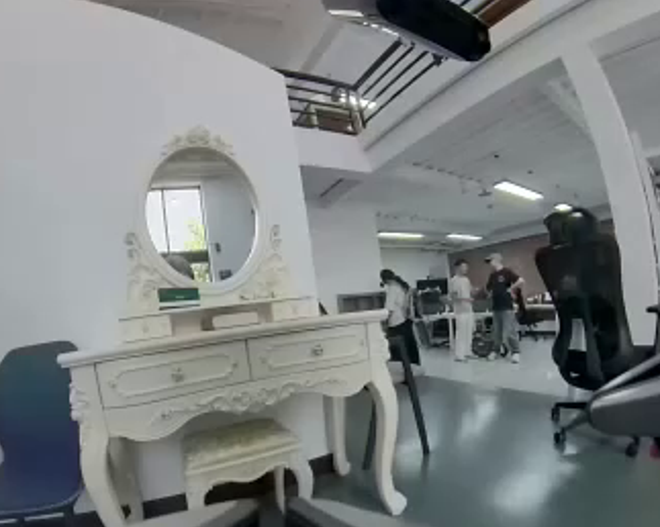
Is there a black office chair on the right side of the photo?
Yes, there is.
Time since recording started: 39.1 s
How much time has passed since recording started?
39.1 s
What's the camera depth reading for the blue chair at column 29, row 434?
About 0.528m.
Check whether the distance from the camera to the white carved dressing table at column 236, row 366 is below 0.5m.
No.
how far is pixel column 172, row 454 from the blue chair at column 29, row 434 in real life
About 0.484m.
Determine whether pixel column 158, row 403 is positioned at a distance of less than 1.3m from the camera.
Yes.
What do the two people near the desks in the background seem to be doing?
Standing together, perhaps talking
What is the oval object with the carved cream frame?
It is a mirror on top of a dressing table.
